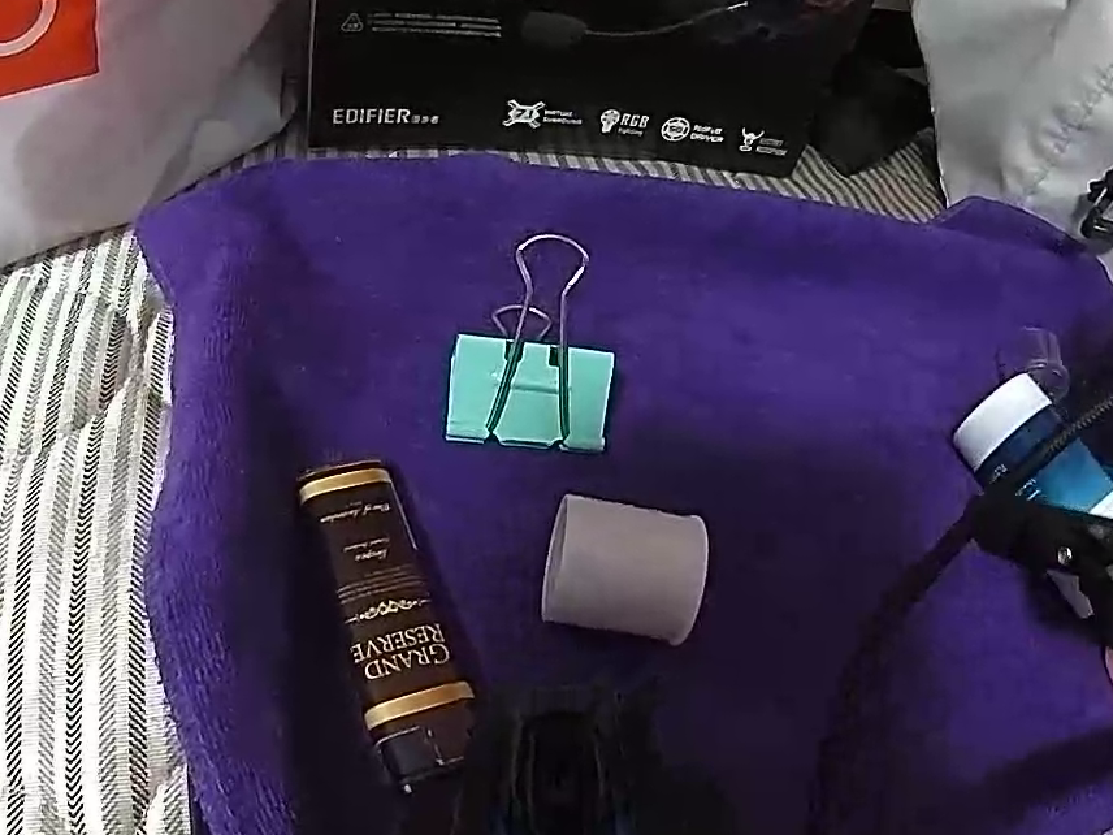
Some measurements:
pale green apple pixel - no pale green apple visible
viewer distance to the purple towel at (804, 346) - 25.2 centimeters
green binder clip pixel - (531, 392)
